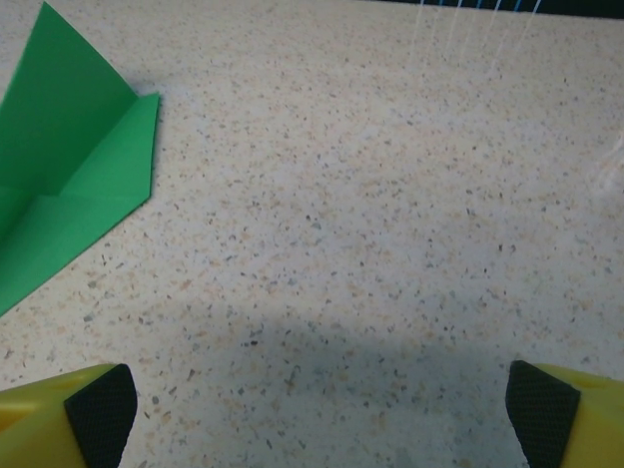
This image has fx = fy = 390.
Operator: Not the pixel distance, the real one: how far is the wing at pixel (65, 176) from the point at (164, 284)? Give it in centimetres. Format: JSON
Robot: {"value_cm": 9.6}
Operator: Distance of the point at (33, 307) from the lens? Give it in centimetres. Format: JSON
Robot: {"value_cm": 17.4}
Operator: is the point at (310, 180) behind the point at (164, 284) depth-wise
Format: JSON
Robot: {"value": true}
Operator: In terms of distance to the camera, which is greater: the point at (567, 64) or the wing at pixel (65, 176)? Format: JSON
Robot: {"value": "point at (567, 64)"}
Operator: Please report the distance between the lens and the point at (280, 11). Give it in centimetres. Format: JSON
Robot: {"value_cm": 35.4}
